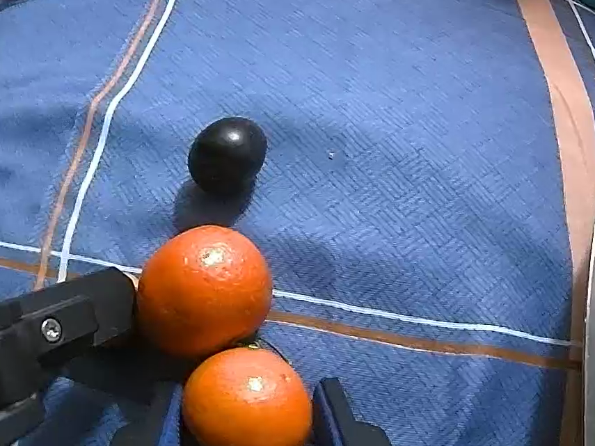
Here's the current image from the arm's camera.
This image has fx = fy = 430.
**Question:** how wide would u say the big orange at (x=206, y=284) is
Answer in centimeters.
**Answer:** 3.8

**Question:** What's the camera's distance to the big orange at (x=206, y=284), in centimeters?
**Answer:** 10.5

